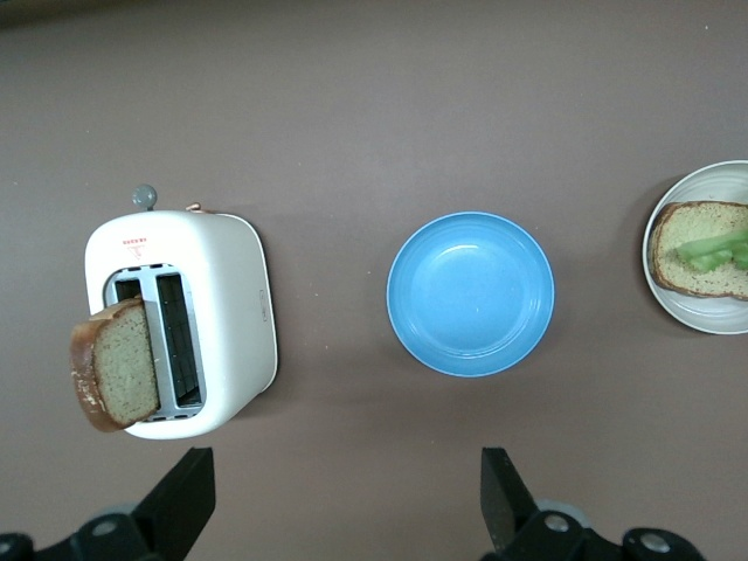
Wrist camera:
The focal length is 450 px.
Question: To move the toaster away from the middle of the image, do I slide it right or left?
Answer: Left

Question: Would a gripper nudging the toaster straight to the image's vertical midline push it right or left?
Answer: Right

